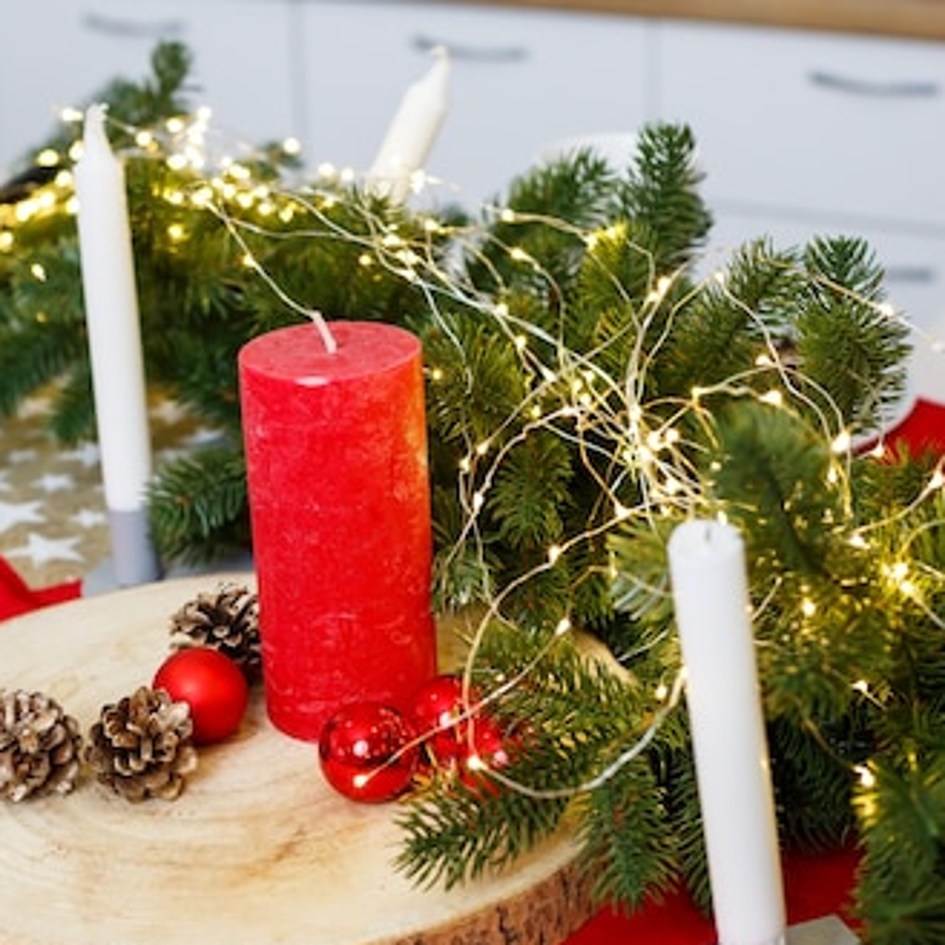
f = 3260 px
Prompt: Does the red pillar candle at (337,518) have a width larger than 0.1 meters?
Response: no

